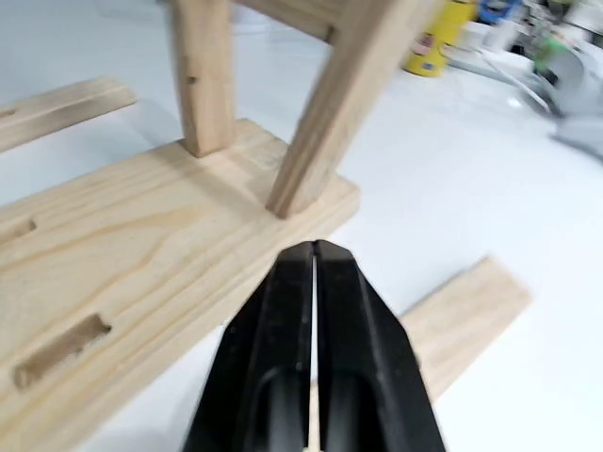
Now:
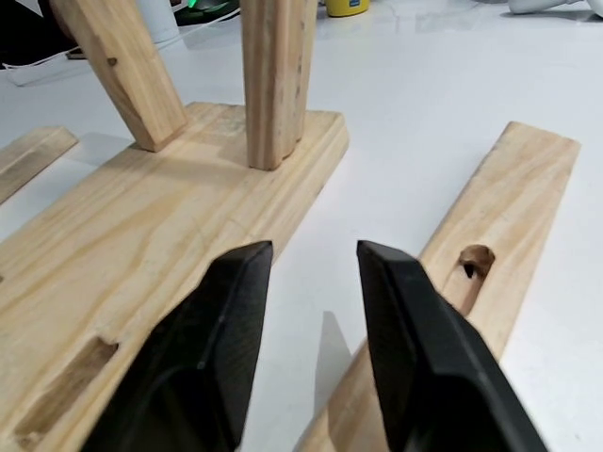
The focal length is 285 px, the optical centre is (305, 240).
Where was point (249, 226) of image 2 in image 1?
[245, 263]
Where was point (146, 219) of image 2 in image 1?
[167, 222]
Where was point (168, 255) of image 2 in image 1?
[173, 264]
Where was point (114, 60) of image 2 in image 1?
[193, 79]
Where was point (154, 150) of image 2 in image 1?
[197, 155]
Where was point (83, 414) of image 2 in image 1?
[67, 375]
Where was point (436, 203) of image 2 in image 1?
[402, 300]
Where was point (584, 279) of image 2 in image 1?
[481, 415]
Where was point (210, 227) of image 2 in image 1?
[215, 252]
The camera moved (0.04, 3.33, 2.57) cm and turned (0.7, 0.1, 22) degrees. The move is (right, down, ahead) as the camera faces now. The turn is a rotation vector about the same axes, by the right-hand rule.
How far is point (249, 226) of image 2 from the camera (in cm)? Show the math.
Same point in image 1: (245, 263)
Lens distortion: small
Without the rotation = (245, 263) rotated by (-0.7, -0.1, -22) degrees = (258, 287)
Disparity in y = 287 − 226 = 61 px
Pixels from centre = 287 − 240 = 47 px
Depth = (focal length × move down − pixels from centre × move ahead) ÷ disparity = (285 × 3.33 − 47 × 2.57) ÷ 61 = (949.05 − 120.79) ÷ 61 = 828.26 ÷ 61 = 13.6 cm
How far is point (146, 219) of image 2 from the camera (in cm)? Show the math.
Same point in image 1: (167, 222)
Lens distortion: small
Without the rotation = (167, 222) rotated by (-0.7, -0.1, -22) degrees = (170, 279)
Disparity in y = 279 − 219 = 60 px
Pixels from centre = 279 − 240 = 39 px
Depth = (focal length × move down − pixels from centre × move ahead) ÷ disparity = (285 × 3.33 − 39 × 2.57) ÷ 60 = (949.05 − 100.23) ÷ 60 = 848.82 ÷ 60 = 14.1 cm
